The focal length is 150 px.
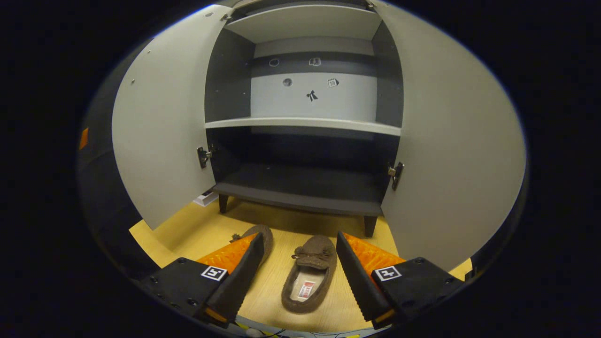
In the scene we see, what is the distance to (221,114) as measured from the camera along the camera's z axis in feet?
1.28

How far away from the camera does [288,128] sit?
55.8 centimetres

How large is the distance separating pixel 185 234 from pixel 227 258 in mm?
386

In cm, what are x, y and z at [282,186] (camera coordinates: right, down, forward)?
(-5.0, 4.5, 40.8)

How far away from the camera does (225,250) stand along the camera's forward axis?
9.8cm

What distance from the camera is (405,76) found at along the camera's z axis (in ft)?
0.57

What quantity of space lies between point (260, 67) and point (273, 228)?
67.6 cm

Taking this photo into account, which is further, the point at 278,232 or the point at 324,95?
the point at 324,95

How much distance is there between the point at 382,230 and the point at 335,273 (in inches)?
8.74

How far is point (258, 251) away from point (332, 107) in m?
0.54

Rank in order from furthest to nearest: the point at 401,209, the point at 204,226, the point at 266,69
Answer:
the point at 266,69 > the point at 204,226 > the point at 401,209

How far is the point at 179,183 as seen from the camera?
26.5cm

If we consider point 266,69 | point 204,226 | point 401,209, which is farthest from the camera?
point 266,69

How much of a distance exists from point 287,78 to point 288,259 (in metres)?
0.67

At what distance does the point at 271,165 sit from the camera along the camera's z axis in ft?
1.85

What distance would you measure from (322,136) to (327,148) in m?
0.06

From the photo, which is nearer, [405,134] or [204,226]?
[405,134]

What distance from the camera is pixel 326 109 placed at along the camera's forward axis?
50.8 cm

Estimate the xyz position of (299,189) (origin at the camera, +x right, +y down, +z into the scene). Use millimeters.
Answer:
(-4, 52, 396)

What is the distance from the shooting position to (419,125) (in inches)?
6.74

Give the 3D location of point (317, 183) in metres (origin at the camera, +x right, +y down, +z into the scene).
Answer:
(0.046, 0.037, 0.427)

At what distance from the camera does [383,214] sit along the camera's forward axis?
0.28 meters

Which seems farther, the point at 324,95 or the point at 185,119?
the point at 324,95
